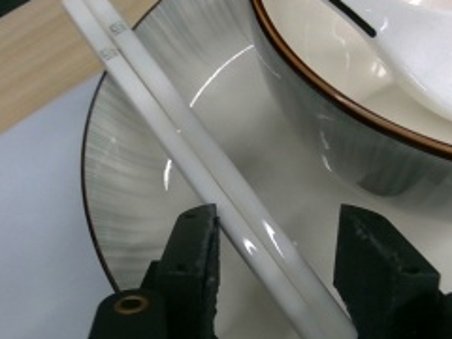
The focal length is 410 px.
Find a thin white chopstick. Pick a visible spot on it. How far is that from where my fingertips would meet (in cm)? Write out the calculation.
Where the fingertips would meet: pixel (277, 240), depth ≈ 11.4 cm
Thin white chopstick: pixel (324, 328), depth ≈ 8.9 cm
Forward = object depth - fingertip depth = 8.9 - 11.4 = -2.5 cm
Right of the fingertips ≈ 0.8 cm
Down from the fingertips ≈ 1.8 cm
Total distance = √(forward² + right² + down²) = √((-2.5)² + 0.8² + 1.8²) = 3.2 cm
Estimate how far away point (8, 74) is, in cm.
20.7
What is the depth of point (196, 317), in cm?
7.1
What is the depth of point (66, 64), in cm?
20.5
